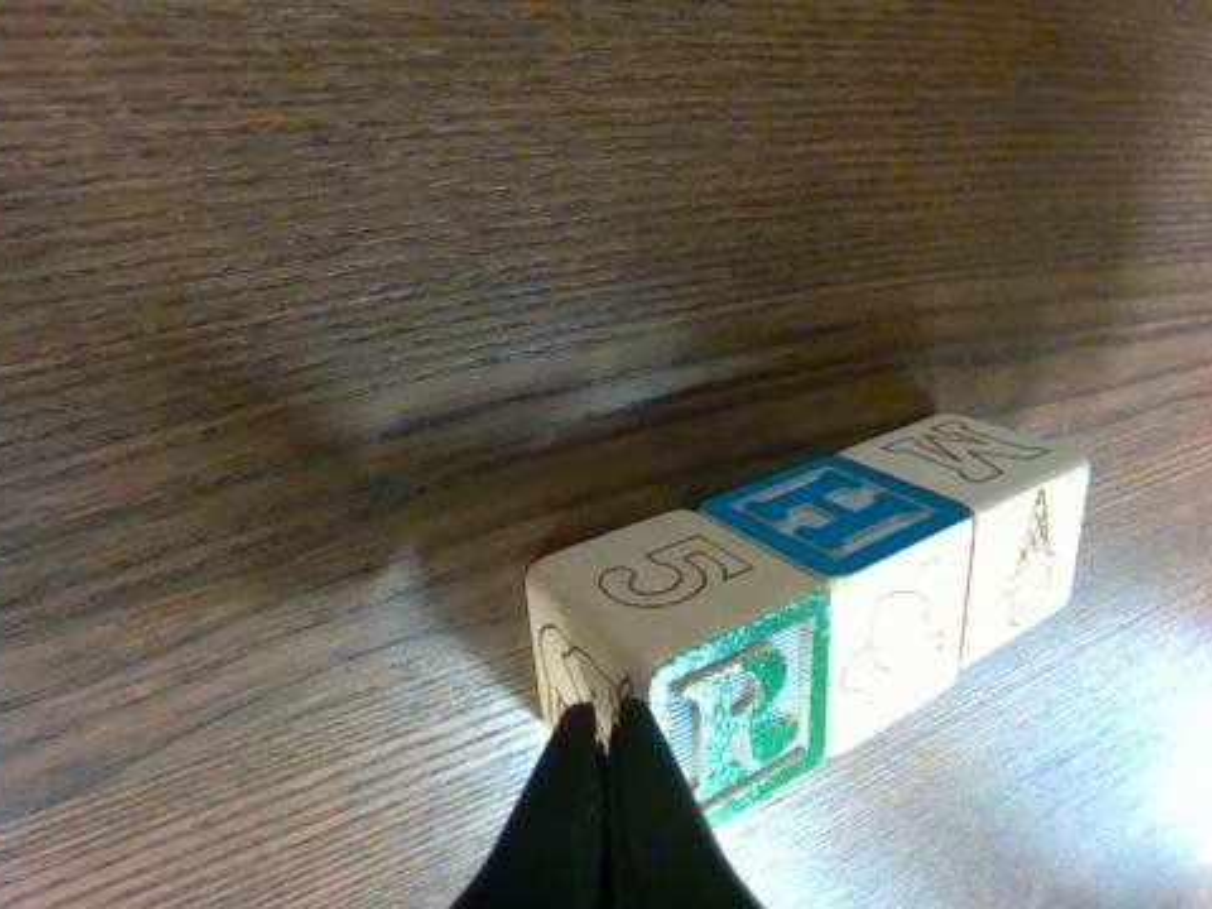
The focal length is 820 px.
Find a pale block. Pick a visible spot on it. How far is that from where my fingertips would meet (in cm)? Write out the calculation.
Where the fingertips would meet: pixel (604, 746), depth ≈ 9.5 cm
Pale block: pixel (1006, 470), depth ≈ 13.3 cm
Forward = object depth − fingertip depth = 13.3 − 9.5 = 3.8 cm
Right of the fingertips ≈ 6.5 cm
Down from the fingertips ≈ -3.1 cm
Distance = √(forward² + right² + down²) = √(3.8² + 6.5² + (-3.1)²) = 8.1 cm
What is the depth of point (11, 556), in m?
0.083
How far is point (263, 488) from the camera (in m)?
0.095
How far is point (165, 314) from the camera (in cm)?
8.5
